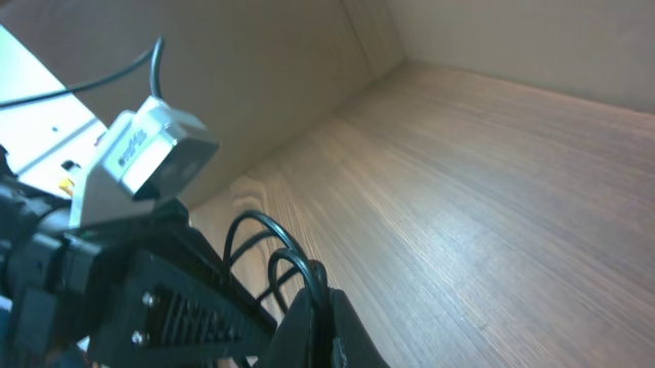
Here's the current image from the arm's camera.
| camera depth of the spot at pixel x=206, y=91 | 0.836m |
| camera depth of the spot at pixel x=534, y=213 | 0.444m |
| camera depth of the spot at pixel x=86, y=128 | 2.178m |
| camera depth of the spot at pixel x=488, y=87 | 0.689m |
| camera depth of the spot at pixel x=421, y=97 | 0.792m |
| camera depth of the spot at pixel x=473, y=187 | 0.526m |
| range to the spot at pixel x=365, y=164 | 0.712m |
